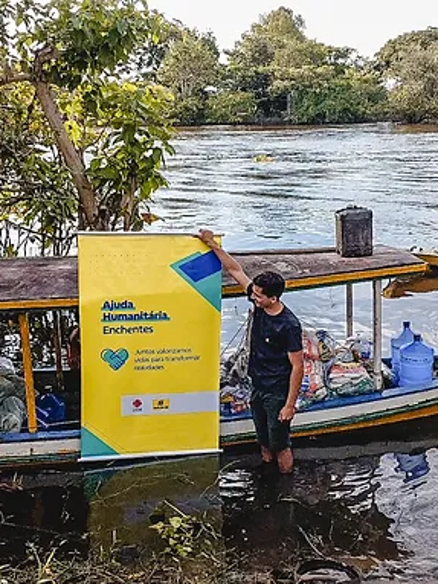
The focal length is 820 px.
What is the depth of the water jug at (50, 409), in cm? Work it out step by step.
Edges: (49, 385), (49, 427)
Actual size ≈ 38.7 cm
Size in pixels = 427 − 385 = 42 px
Distance = focal length × actual size / size in pixels = 820 × 38.7 / 42 = 755.6 cm
